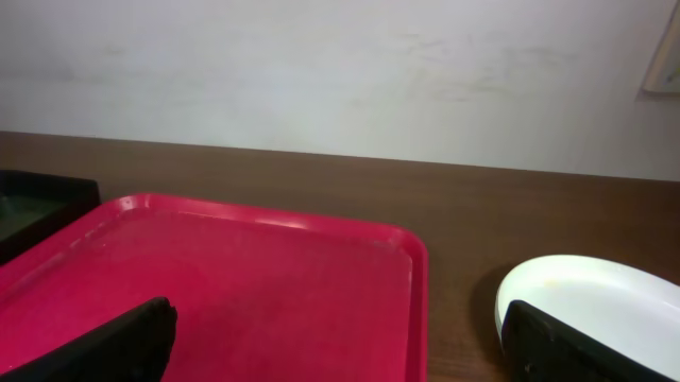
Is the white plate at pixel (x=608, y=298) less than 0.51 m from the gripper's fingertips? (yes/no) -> Yes
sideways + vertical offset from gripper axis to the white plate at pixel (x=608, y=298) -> Right by 0.253 m / down by 0.155 m
